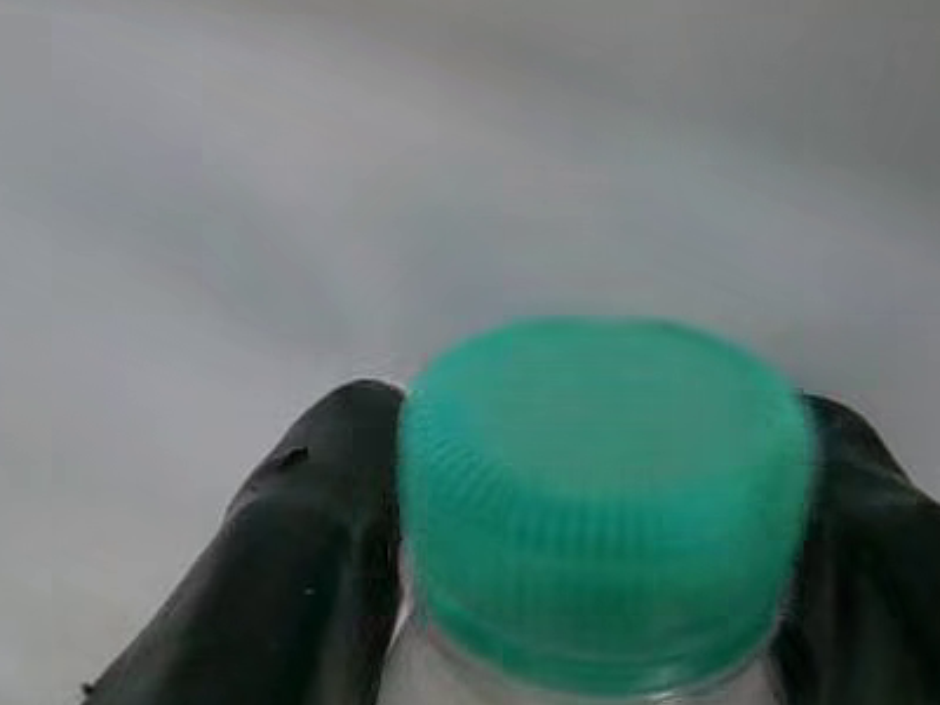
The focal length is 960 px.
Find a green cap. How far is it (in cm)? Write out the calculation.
Pixel: (605, 473)
Edge pixels: (403, 506), (804, 506)
Size in the image = 804 - 403 = 401 px
Real size ≈ 3.0 cm
Depth = focal length · real size / size in the image = 960 · 3.0 / 401 = 7.2 cm
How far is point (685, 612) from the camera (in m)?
0.071
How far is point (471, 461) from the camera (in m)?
0.066
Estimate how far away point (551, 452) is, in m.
0.066
